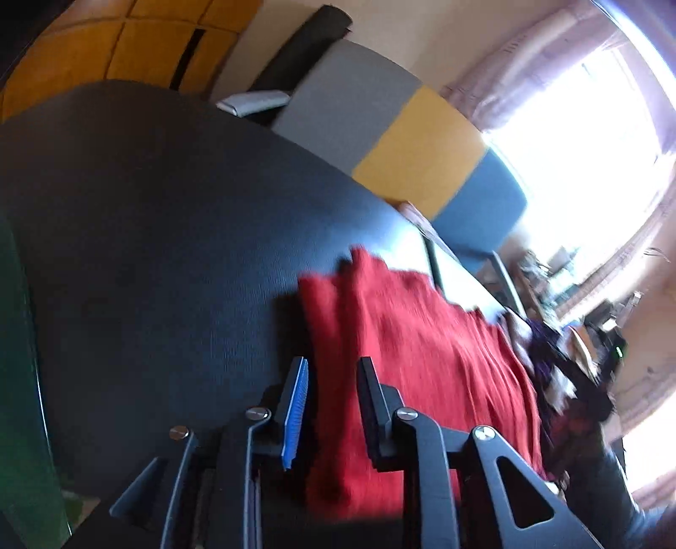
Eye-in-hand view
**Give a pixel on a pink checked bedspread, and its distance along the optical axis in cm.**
I don't see a pink checked bedspread.

**What is the depth value of point (x=550, y=223), in cm?**
121.4 cm

**Tell me how far into the scene point (x=309, y=194) sits, measured from the camera. In cm, please.**
35.9 cm

